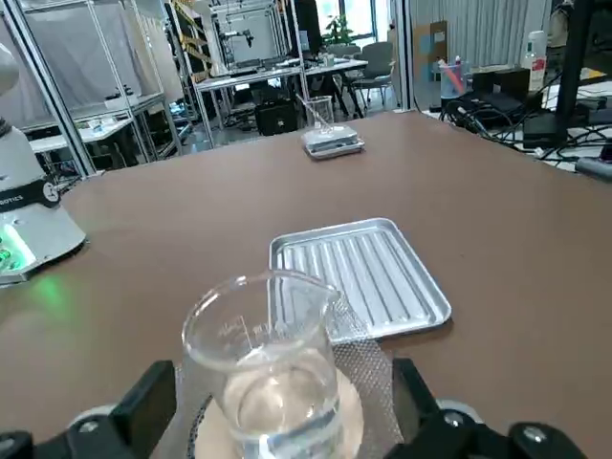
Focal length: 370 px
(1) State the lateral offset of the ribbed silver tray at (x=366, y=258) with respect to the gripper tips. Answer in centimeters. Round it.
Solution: right 9
